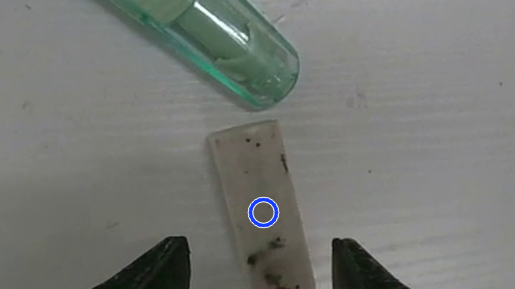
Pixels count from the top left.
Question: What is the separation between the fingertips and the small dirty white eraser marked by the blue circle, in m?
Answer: About 0.019 m.

